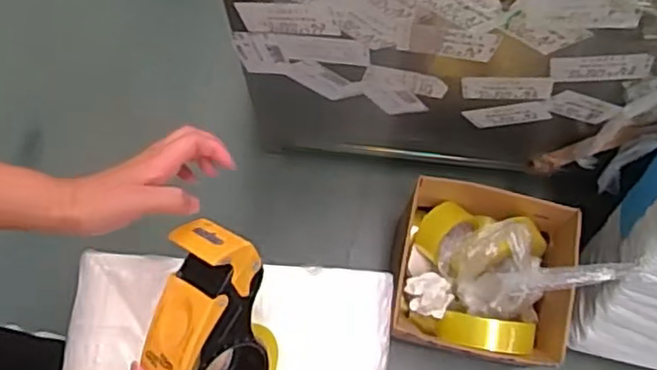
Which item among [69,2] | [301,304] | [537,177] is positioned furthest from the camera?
[69,2]

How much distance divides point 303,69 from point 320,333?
517 millimetres

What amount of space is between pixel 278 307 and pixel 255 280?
0.366 feet

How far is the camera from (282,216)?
163.9 centimetres

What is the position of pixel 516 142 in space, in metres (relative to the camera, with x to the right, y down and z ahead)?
(0.344, -0.077, 1.258)

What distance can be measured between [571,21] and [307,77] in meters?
0.417

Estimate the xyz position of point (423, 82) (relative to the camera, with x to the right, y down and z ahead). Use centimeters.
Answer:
(14.7, -15.7, 105.7)

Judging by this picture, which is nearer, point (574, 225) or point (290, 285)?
point (290, 285)

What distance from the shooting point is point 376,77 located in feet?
3.453

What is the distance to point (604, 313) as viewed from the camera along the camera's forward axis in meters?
1.243

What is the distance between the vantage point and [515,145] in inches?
50.04

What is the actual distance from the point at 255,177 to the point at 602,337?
2.741ft

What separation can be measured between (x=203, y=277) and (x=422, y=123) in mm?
775

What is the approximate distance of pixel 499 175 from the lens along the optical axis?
1.500m

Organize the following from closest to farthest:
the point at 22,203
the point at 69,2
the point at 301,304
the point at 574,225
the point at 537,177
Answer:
the point at 22,203
the point at 301,304
the point at 574,225
the point at 537,177
the point at 69,2

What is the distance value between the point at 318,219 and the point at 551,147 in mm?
599

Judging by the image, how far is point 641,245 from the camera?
3.570 feet

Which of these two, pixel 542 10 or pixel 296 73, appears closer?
pixel 542 10

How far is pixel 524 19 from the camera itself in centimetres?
84.3

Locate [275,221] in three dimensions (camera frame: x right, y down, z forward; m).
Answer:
(-0.126, 0.086, 1.635)

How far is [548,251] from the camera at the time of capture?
4.068 ft

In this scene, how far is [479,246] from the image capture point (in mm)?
1159

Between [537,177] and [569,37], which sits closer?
[569,37]
